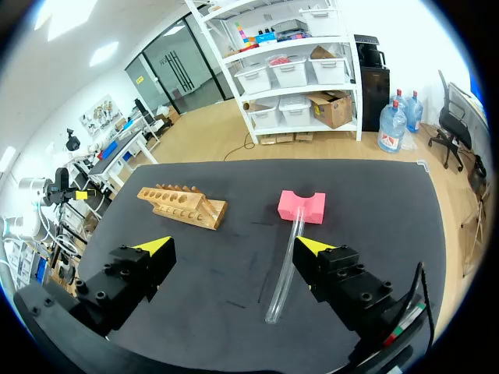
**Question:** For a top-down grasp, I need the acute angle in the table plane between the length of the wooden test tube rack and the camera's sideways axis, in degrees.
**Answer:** roughly 17°

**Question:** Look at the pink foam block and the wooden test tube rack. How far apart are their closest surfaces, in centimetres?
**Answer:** roughly 12 centimetres

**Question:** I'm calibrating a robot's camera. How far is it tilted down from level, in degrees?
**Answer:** roughly 45°

